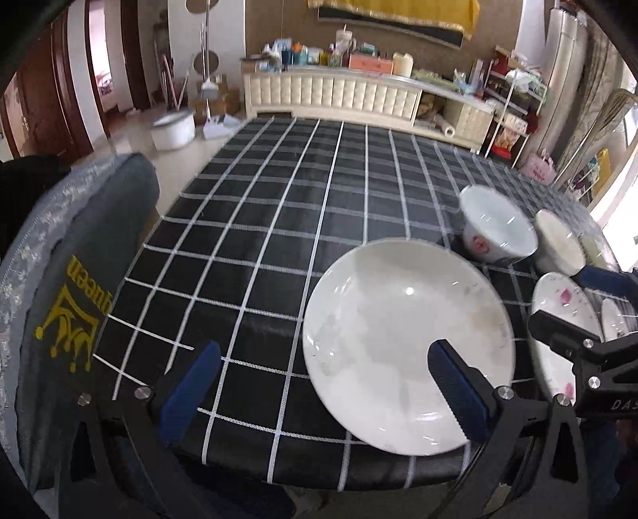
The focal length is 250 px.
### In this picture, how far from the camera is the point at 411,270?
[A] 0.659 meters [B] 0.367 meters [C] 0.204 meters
C

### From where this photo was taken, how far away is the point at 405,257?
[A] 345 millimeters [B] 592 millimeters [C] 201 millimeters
C

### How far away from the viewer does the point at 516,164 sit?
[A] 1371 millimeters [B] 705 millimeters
A

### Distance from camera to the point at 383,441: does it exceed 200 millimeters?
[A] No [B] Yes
A

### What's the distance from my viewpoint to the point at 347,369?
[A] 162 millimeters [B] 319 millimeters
A

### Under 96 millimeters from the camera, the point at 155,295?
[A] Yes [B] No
B

